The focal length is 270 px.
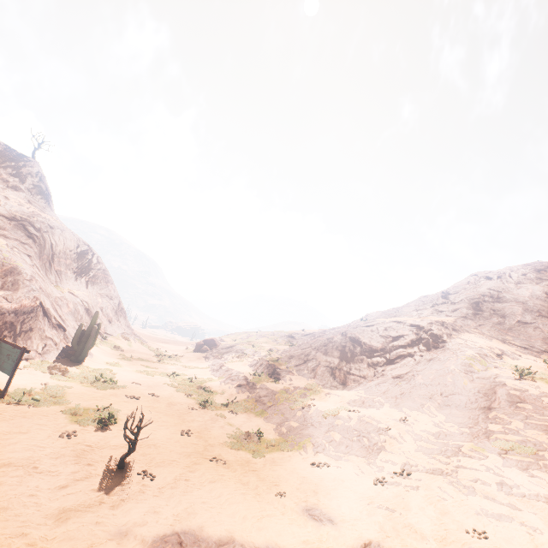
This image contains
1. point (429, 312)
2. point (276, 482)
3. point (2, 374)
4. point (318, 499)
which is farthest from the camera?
point (429, 312)

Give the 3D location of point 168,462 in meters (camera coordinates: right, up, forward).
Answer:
(-3.93, -7.03, 10.20)

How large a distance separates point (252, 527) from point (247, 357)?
28.4 meters

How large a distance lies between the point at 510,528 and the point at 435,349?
15.6m

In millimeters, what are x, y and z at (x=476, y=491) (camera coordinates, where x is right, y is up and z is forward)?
(6363, -6820, 8609)

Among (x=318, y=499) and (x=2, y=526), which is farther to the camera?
(x=318, y=499)

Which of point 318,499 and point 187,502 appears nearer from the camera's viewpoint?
point 187,502

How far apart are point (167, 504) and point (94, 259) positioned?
126ft

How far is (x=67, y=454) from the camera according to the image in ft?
30.0

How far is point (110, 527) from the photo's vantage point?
6.62 m

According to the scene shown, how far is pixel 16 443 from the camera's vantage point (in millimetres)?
9047

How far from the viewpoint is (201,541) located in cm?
662

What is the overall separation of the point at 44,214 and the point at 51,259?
715 centimetres

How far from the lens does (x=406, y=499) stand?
28.2 feet

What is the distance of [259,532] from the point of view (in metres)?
7.19

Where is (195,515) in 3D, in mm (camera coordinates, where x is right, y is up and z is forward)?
(-2179, -6704, 7621)

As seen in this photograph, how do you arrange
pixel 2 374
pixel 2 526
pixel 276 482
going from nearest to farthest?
pixel 2 526 < pixel 276 482 < pixel 2 374

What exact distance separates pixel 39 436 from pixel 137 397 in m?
6.81

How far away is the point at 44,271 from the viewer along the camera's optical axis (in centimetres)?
2814

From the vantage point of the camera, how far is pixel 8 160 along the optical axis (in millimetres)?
35344

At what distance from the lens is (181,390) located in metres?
20.9

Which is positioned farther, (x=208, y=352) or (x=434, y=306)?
(x=208, y=352)

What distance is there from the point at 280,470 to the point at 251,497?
268 cm
